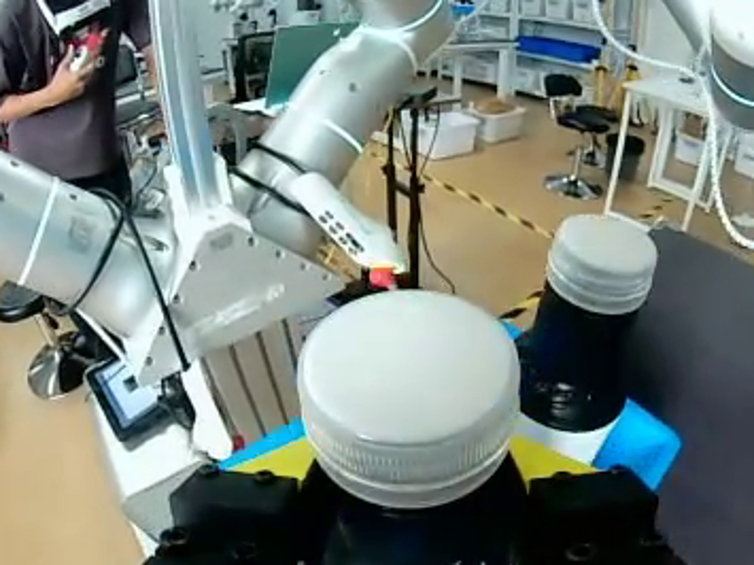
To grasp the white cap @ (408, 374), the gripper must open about 3.8 cm.
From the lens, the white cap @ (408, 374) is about 7.7 cm away.
